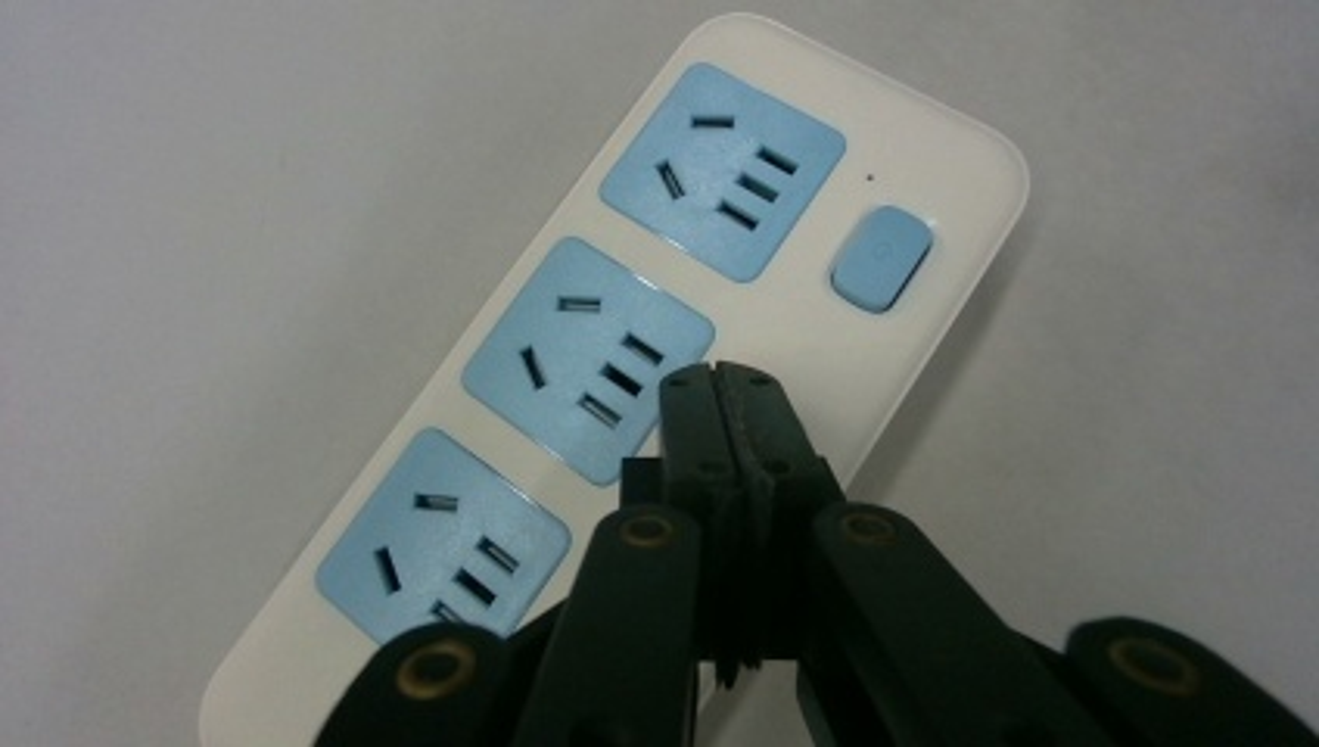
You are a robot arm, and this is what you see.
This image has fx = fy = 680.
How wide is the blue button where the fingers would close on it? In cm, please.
1.2 centimeters
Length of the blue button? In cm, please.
1.9 centimeters
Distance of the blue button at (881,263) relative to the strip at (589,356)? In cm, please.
5.2 centimeters
